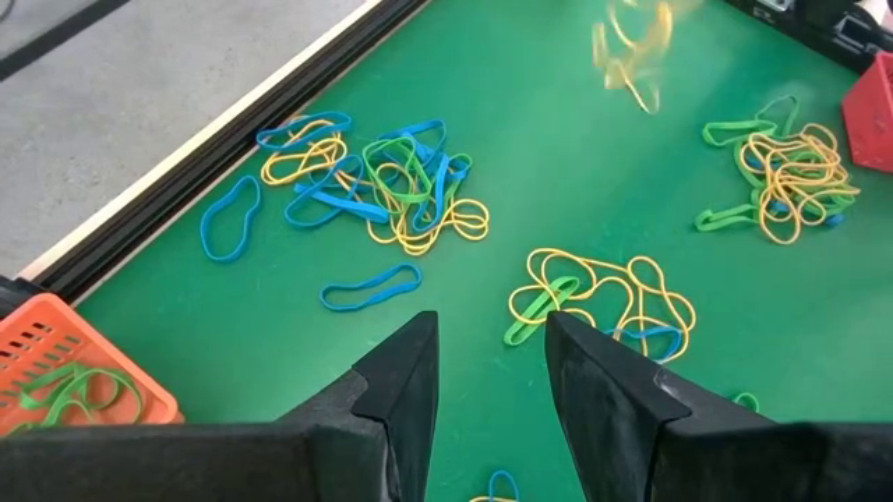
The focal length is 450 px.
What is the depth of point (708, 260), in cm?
39.9
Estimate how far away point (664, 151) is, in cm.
44.2
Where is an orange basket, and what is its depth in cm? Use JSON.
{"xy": [48, 339], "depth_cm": 27.6}
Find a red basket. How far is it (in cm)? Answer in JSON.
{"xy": [869, 98], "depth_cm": 45.8}
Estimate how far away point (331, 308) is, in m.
0.339
